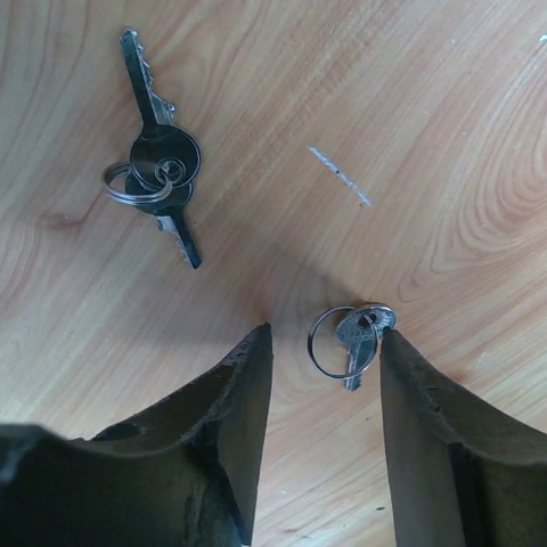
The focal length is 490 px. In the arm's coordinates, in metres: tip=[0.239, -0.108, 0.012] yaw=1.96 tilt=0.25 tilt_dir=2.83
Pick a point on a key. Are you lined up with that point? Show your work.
Key: pixel (374, 313)
Going straight down, the gripper lands at: (323, 322)
Gap right in the image ≈ 0.016 m
Gap up in the image ≈ 0.001 m
Image right, in the arm's axes = (cos(yaw), sin(yaw)) = (cos(1.96), sin(1.96)) = (-0.379, 0.925)
Image up, in the arm's axes = (-sin(yaw), cos(yaw)) = (-0.925, -0.379)
Move = gap right * image right + gap up * image up = 0.016 * (-0.379, 0.925) + 0.001 * (-0.925, -0.379) = (-0.007, 0.014) m
Goal = tip + move = (0.239, -0.108) + (-0.007, 0.014) = (0.232, -0.094) m
Distance to move = sqrt((-0.007)^2 + 0.014^2) = 0.016 m
Lined up (within 0.02 m)? 0.016 < 0.02, so yes
